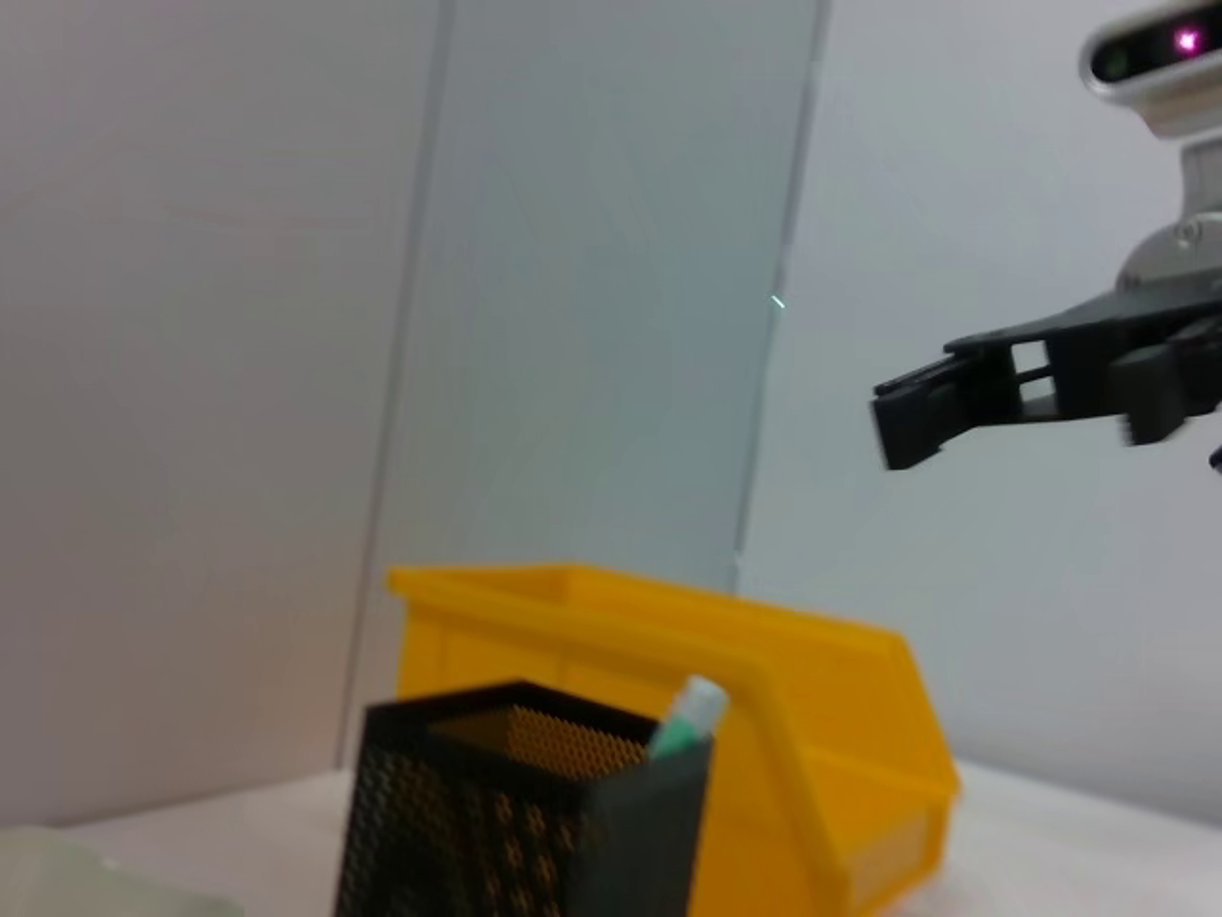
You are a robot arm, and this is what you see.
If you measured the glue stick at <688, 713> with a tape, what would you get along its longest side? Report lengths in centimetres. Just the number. 2.2
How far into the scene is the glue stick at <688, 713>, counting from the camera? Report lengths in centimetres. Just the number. 32.3
